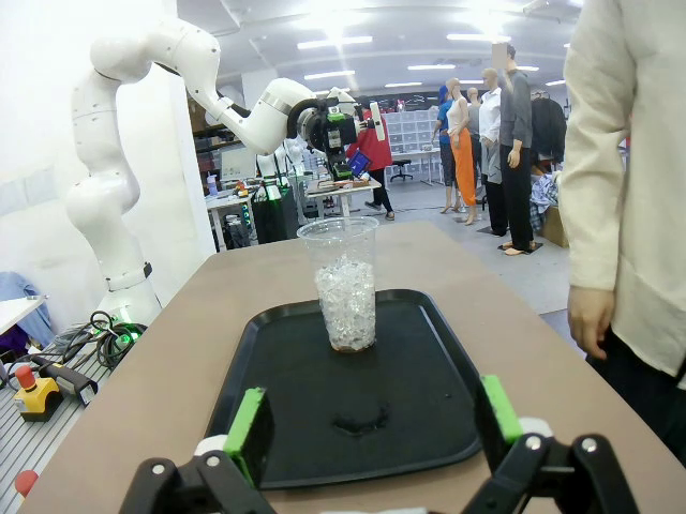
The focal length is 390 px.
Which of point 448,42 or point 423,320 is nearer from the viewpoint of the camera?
point 423,320

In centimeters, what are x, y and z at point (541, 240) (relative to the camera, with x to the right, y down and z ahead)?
(193.5, -27.1, 333.1)

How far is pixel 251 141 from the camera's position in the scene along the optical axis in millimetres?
806

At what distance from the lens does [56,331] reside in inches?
80.42

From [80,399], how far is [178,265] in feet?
4.615

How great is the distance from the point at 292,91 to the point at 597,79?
59.2 centimetres

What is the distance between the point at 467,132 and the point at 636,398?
3.981 metres

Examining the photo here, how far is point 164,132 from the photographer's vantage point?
1.719 m

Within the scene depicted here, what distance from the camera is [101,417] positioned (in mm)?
374

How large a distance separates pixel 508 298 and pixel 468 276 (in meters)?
0.103

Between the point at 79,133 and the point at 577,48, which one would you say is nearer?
the point at 577,48

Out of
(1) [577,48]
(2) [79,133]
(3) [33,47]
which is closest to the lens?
(1) [577,48]

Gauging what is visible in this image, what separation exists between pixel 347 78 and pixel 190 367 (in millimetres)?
5522

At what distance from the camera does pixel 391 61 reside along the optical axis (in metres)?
5.106

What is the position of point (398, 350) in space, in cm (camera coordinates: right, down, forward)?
(6.8, 8.9, 41.6)

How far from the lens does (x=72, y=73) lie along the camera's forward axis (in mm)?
1545

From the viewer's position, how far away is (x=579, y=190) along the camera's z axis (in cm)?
40.9

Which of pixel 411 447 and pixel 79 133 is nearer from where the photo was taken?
pixel 411 447

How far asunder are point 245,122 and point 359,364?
610 millimetres

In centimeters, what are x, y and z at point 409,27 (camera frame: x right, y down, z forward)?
(92.2, -302.4, 418.4)

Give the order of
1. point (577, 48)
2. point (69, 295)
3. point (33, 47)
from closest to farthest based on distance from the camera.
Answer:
point (577, 48) → point (33, 47) → point (69, 295)

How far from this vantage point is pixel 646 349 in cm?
36.8

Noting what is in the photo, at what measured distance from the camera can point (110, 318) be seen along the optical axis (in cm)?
75.6
